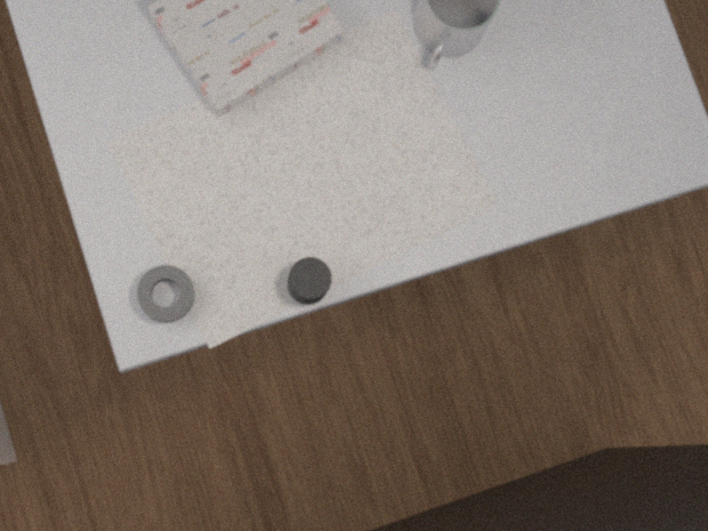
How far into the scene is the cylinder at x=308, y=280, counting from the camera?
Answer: Maybe 1.31 m.
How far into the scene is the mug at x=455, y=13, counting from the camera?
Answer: Maybe 1.43 m.
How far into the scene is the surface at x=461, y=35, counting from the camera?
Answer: Maybe 1.35 m.
